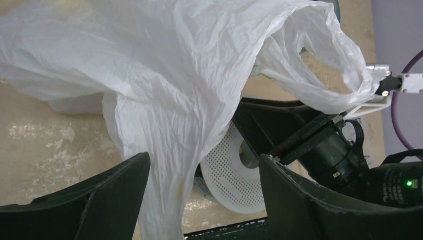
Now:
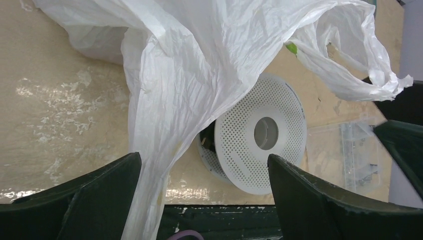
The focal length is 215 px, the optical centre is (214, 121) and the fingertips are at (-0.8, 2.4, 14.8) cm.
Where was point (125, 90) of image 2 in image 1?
[109, 136]
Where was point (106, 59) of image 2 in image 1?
[86, 112]
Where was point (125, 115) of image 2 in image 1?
[114, 160]
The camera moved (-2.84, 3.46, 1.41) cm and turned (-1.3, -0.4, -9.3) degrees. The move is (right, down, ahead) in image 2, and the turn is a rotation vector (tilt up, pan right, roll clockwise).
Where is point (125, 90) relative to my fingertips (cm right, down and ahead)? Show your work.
Same point in image 1: (109, 136)
Lens distortion: small
Corrected for the turn = (109, 136) rotated by (1.3, 0.4, 9.3) degrees = (110, 114)
Disparity in y = 114 - 90 = 24 px
Pixels from centre = 114 - 121 = -7 px
Depth = (focal length * move down - pixels from centre * move ahead) / disparity = (215 * 3.46 - (-7) * 1.41) / 24 = (743.9 - (-9.87)) / 24 = 753.77 / 24 = 31.4 cm
Right of the camera: about -13.2 cm
Down from the camera: about -4.6 cm
Offset = (right, down, depth) - fingertips = (-13.2, -4.6, 31.4) - (-0.8, 2.4, 14.8) = (-12.4, -7.0, 16.6) cm
Between the fingers? no
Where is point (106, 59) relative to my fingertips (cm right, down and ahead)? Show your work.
Same point in image 1: (86, 112)
Lens distortion: small
Corrected for the turn = (86, 112) rotated by (1.3, 0.4, 9.3) degrees = (91, 87)
Disparity in y = 87 - 59 = 28 px
Pixels from centre = 87 - 121 = -34 px
Depth = (focal length * move down - pixels from centre * move ahead) / disparity = (215 * 3.46 - (-34) * 1.41) / 28 = (743.9 - (-47.94)) / 28 = 791.84 / 28 = 28.3 cm
Right of the camera: about -14.4 cm
Down from the camera: about -8.2 cm
Offset = (right, down, depth) - fingertips = (-14.4, -8.2, 28.3) - (-0.8, 2.4, 14.8) = (-13.6, -10.6, 13.5) cm
Between the fingers? no
